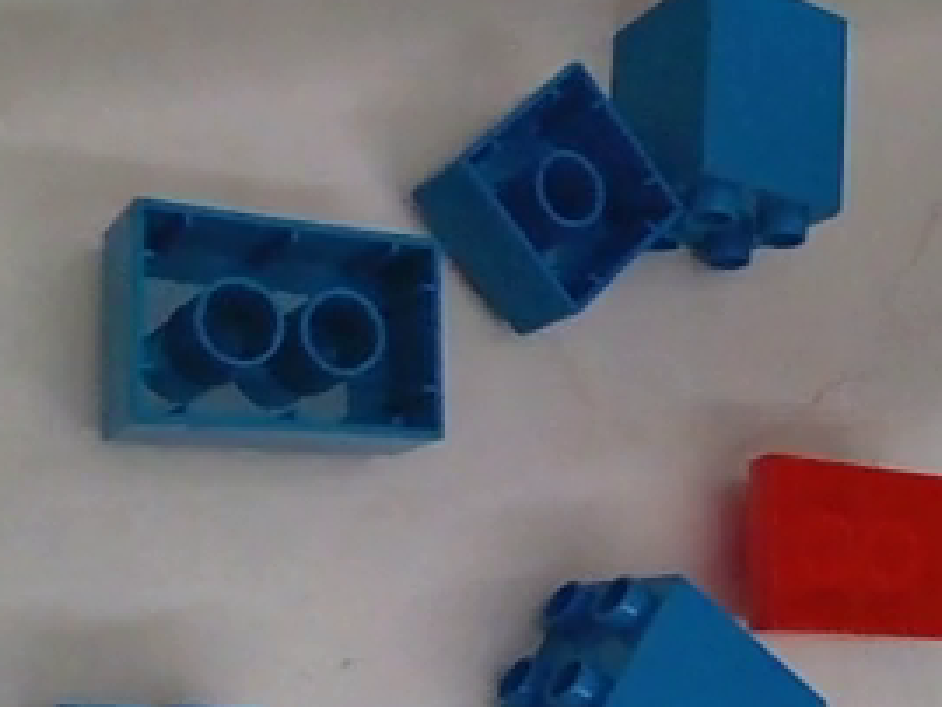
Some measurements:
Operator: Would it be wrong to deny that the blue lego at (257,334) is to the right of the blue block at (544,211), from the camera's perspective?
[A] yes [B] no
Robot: [B] no
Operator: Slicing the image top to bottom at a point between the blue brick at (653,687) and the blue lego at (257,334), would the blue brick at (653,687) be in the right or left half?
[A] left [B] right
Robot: [B] right
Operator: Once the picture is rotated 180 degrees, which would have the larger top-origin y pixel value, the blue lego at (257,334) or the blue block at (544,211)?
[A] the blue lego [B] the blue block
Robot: [B] the blue block
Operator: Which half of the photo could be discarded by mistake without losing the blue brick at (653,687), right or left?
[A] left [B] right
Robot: [A] left
